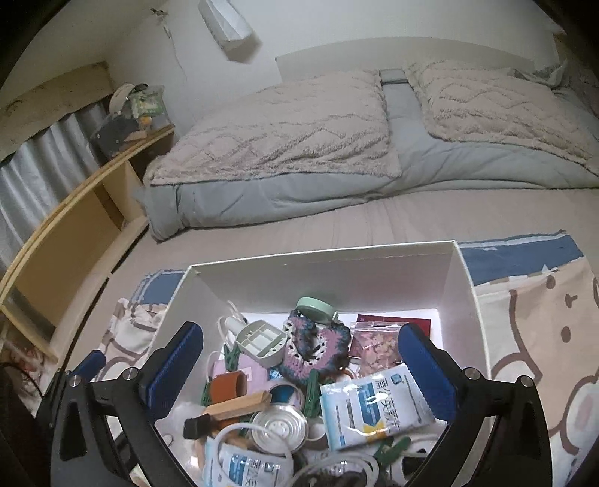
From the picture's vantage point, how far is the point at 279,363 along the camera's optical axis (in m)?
0.24

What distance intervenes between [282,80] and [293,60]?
97 millimetres

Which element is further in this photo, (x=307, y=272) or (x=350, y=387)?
(x=307, y=272)

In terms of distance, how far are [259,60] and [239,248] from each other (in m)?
0.74

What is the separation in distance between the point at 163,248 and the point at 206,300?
0.43 meters

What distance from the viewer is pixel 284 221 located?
542mm

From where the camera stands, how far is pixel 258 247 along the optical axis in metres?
0.50

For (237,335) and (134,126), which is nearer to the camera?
(237,335)

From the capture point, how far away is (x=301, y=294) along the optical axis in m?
0.27

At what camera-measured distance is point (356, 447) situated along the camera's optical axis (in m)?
0.16

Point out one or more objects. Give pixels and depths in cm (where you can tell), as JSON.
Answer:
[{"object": "patterned cartoon cloth", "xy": [539, 329]}, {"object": "round mint-green tape measure", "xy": [314, 309], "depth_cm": 26.2}, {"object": "grey plastic clip-shaped case", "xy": [262, 342], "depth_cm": 25.7}, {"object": "blue-and-white printed sachet", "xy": [374, 408], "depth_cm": 16.3}, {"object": "open white cardboard box", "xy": [329, 273], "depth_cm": 23.7}, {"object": "round metal lid", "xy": [279, 429], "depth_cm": 17.4}]

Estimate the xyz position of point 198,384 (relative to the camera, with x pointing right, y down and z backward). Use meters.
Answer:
(-0.138, 0.170, -0.254)

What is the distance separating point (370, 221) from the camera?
452 mm

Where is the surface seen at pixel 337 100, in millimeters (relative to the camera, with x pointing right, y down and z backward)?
(98, -425, -515)

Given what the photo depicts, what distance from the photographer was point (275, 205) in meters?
0.54

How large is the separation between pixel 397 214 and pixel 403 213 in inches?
0.52

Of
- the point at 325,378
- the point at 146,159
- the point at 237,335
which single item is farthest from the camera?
the point at 146,159

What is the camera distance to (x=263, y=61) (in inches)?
25.09
